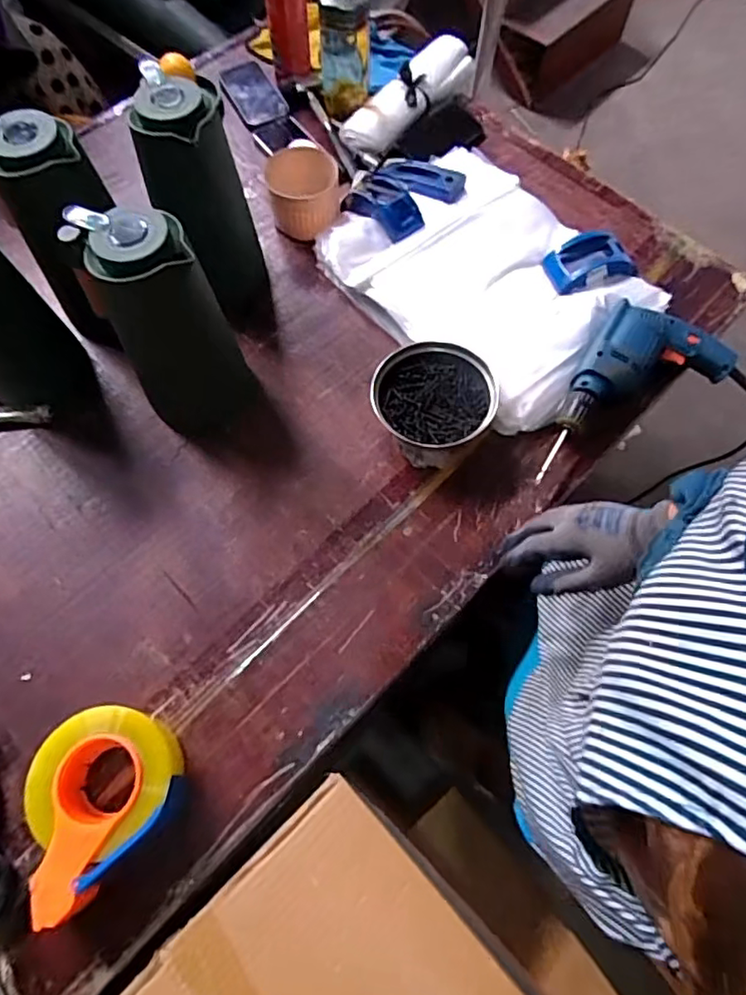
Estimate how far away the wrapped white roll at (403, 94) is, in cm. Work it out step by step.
Endpoints: (348, 148), (467, 47)
Physical span ~ 26.8 cm
Span in pixels = sqrt((467 - 348)**2 + (148 - 47)**2) = 156 px
Focal length ~ 580 px
Depth = focal length * physical span / span in pixels = 580 * 26.8 / 156 = 99.6 cm
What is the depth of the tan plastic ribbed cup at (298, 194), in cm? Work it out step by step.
Endpoints: (302, 146), (302, 243)
Physical span ~ 14.6 cm
Span in pixels = 243 - 146 = 97 px
Depth = focal length * physical span / span in pixels = 580 * 14.6 / 97 = 87.3 cm
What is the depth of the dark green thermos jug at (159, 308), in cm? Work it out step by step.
Endpoints: (77, 206), (205, 434)
Physical span ~ 29.8 cm
Span in pixels = sqrt((205 - 77)**2 + (434 - 206)**2) = 261 px
Depth = focal length * physical span / span in pixels = 580 * 29.8 / 261 = 66.2 cm
